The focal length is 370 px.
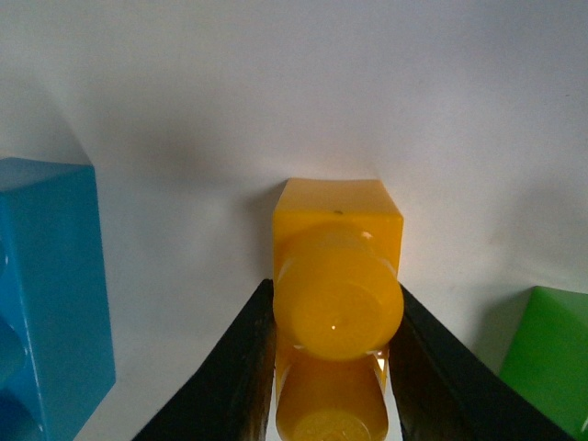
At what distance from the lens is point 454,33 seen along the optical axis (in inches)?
4.14

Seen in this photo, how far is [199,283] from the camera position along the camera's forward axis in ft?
0.460

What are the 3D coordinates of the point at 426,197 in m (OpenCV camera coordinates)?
(0.044, -0.009, 0.121)

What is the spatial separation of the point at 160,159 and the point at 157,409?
11.5cm

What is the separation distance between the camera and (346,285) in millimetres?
72

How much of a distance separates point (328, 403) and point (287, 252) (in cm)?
3.4

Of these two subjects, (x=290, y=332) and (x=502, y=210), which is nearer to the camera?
(x=290, y=332)

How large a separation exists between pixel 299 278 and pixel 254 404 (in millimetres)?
25

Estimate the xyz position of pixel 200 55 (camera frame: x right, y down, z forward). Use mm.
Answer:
(-29, -53, 114)

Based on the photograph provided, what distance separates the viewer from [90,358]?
5.39 inches

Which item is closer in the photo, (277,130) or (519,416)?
(519,416)

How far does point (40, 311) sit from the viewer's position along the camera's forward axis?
11.0 centimetres

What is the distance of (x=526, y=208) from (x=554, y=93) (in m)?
0.036

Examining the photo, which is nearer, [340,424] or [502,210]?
[340,424]

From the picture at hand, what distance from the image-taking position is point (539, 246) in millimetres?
123

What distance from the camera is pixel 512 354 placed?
0.136m

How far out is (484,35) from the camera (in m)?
0.105

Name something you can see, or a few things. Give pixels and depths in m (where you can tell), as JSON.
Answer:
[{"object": "green brick", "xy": [550, 358]}, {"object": "yellow block", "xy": [339, 275], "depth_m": 0.072}]
